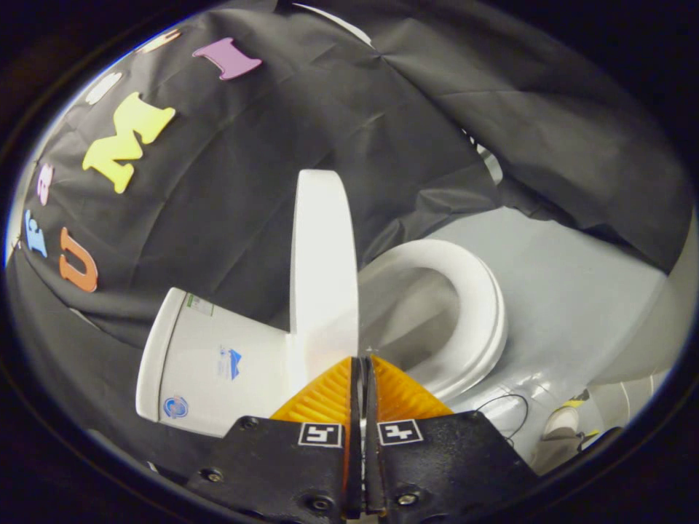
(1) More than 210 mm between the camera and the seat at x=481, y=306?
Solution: Yes
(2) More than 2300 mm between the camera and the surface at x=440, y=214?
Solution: No
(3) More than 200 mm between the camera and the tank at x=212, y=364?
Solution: Yes
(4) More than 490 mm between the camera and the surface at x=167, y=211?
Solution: Yes
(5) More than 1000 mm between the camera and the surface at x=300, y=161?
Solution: No
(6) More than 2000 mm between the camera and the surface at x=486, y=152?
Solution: No
